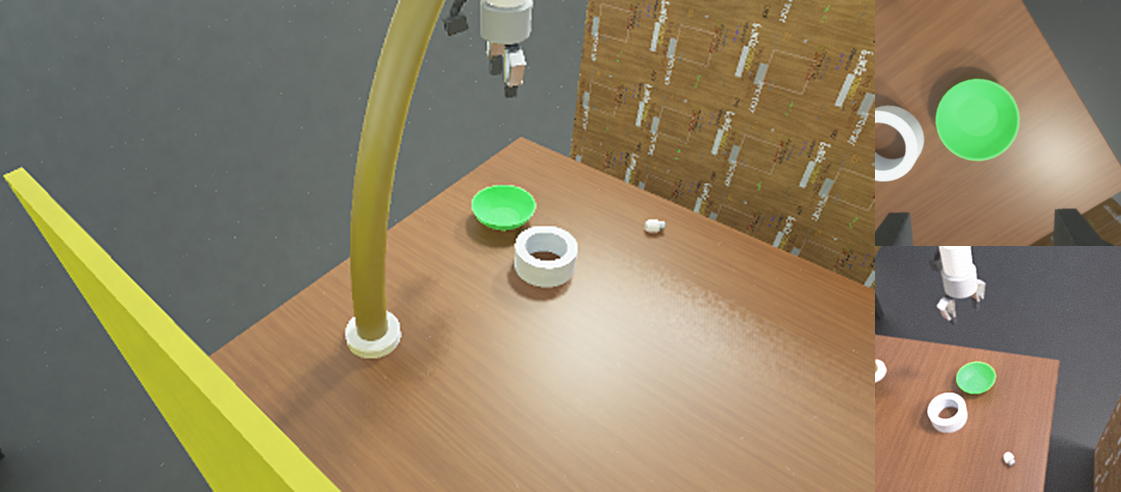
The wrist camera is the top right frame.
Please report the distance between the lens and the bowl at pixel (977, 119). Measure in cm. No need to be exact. 40 cm.
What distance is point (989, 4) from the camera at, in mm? Roughly 371 mm from the viewpoint.
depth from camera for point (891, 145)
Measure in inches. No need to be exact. Its depth is about 16 in.
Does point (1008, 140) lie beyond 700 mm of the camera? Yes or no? No.
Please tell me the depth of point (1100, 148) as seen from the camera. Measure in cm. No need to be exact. About 44 cm from the camera.
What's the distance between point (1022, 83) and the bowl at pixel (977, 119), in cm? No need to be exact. About 9 cm apart.
